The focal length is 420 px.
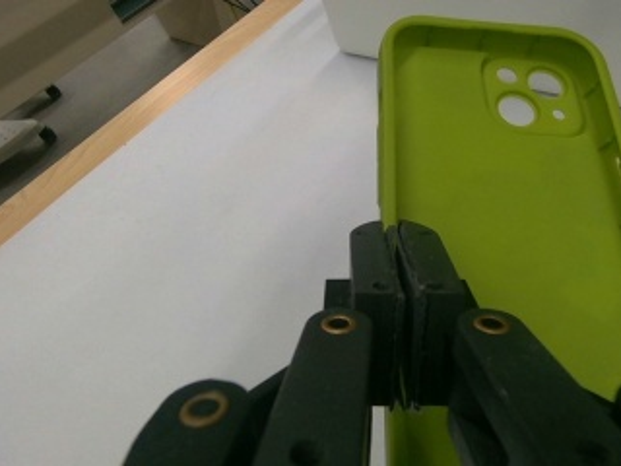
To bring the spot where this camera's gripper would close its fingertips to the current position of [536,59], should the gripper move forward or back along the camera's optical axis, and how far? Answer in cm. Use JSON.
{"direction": "forward", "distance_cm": 2.5}

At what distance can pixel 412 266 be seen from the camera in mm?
80

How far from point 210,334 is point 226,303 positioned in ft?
0.068

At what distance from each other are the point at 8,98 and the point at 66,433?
1314 mm

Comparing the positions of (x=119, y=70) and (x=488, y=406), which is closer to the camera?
(x=488, y=406)

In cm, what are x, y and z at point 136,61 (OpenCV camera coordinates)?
(-76.5, -76.3, 192.2)

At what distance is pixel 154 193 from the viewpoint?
1.156 ft

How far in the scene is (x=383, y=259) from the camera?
0.085 meters

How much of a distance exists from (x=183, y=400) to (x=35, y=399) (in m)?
0.266

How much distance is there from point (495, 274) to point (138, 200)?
0.316 metres

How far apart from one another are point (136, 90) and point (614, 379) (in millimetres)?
1945

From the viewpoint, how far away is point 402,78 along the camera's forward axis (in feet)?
0.422

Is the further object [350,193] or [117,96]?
[117,96]

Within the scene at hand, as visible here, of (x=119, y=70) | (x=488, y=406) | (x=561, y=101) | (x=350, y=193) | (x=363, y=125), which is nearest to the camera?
(x=488, y=406)

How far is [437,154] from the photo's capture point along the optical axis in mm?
114

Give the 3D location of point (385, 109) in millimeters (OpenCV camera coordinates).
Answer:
(20, -33, 110)

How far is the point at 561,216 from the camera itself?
0.104 m

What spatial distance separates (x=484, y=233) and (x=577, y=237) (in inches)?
0.95

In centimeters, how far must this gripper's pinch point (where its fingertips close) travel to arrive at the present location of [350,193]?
18.1

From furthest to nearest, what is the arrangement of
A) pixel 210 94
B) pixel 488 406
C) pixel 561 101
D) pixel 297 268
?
pixel 210 94
pixel 297 268
pixel 561 101
pixel 488 406

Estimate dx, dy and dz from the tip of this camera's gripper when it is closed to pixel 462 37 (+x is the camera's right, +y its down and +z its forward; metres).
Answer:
(0.029, -0.069, 0.020)

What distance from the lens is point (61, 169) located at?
45.1 cm

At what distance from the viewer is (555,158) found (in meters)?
0.114

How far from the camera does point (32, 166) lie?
1.659 meters

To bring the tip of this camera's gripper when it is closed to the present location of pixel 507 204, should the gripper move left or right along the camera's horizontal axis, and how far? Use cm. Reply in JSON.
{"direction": "right", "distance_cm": 3.1}

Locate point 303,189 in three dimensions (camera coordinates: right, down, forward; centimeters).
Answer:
(-0.4, -3.1, 30.5)

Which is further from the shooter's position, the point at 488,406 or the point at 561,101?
the point at 561,101
